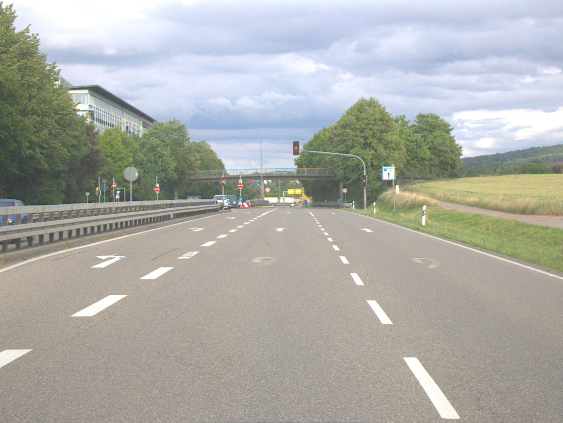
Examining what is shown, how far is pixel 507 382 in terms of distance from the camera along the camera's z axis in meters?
9.69

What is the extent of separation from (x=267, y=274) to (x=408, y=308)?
6635mm

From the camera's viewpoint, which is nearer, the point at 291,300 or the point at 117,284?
the point at 291,300

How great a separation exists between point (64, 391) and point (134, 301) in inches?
301

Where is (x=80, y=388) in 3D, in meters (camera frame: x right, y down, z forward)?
(-1.55, 1.35, 9.29)

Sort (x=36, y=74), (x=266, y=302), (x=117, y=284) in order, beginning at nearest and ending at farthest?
(x=266, y=302), (x=117, y=284), (x=36, y=74)

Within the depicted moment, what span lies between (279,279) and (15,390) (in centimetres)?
1175

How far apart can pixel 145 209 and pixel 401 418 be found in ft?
142

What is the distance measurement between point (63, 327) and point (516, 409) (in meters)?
6.55

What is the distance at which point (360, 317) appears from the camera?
48.2ft

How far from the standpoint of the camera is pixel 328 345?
11.7 m

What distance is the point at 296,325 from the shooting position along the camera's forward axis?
13688 mm

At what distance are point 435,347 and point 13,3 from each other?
70.9m

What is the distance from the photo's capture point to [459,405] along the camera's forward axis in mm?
8642

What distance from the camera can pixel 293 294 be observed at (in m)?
17.9

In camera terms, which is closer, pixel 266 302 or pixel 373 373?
pixel 373 373

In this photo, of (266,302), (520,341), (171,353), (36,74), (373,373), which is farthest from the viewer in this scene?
(36,74)

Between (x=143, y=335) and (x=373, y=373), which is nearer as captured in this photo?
(x=373, y=373)

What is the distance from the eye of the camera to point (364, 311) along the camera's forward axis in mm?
15394

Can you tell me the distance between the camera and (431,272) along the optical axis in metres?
22.9

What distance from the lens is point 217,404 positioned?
8669mm

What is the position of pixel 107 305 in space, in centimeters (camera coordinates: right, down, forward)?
(-232, 125, 1613)

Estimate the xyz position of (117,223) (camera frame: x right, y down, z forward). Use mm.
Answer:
(-5869, 423, 43110)
